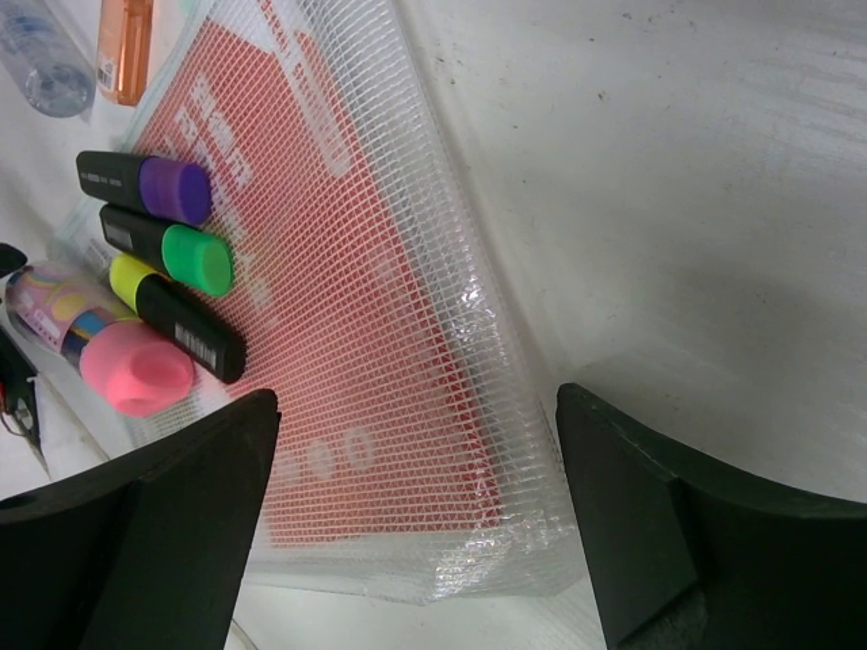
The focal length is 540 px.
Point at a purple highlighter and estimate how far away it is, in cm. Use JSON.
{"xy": [155, 186], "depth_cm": 22.9}
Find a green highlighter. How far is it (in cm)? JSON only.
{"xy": [191, 256], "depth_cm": 22.5}
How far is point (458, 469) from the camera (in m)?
0.179
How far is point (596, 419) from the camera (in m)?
0.114
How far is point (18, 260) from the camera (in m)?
0.306
